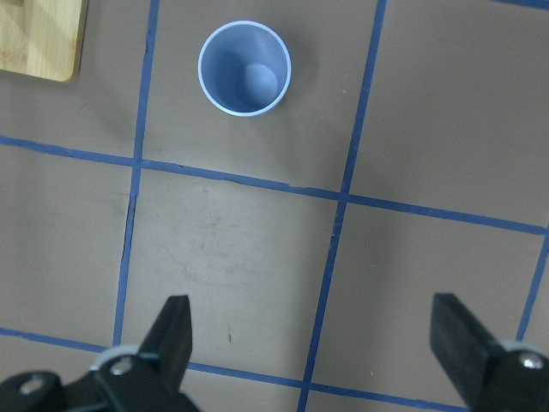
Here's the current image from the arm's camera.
Along the gripper's own axes, the cup is offset from the fingertips by 5.8 cm left, 12.9 cm up and 30.6 cm forward.
